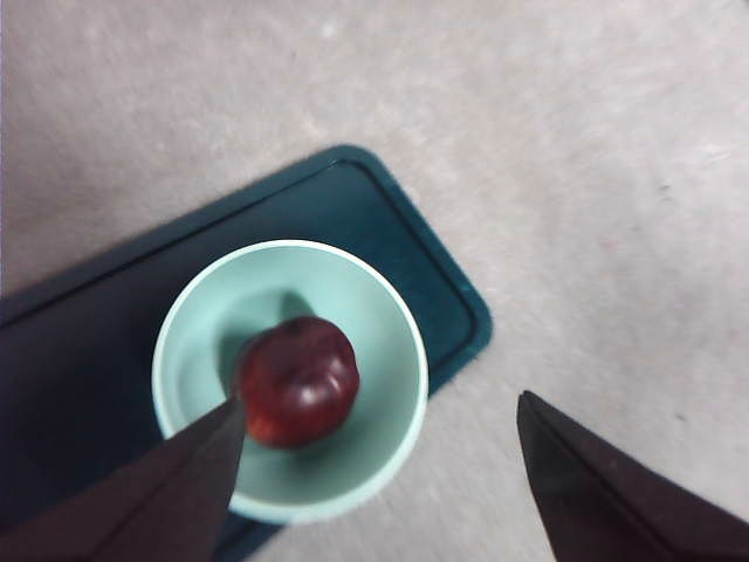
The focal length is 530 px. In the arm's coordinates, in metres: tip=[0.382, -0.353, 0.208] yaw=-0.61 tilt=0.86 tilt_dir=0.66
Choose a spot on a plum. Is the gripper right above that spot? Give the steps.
Plum: pixel (297, 381)
Where the gripper would land: (276, 483)
Error right in the image ≈ -0.004 m
Error up in the image ≈ 0.035 m
Image right, in the arm's axes = (cos(yaw), sin(yaw)) = (cos(-0.61), sin(-0.61)) = (0.820, -0.573)
Image up, in the arm's axes = (-sin(yaw), cos(yaw)) = (0.573, 0.820)
Move = error right × image right + error up × image up = -0.004 × (0.820, -0.573) + 0.035 × (0.573, 0.820) = (0.017, 0.031) m
Target = tip + move = (0.382, -0.353) + (0.017, 0.031) = (0.399, -0.322) m
Distance to move = √(0.017² + 0.031²) = 0.035 m
Lined up (within 0.02 m)? 0.035 ≥ 0.02, so no
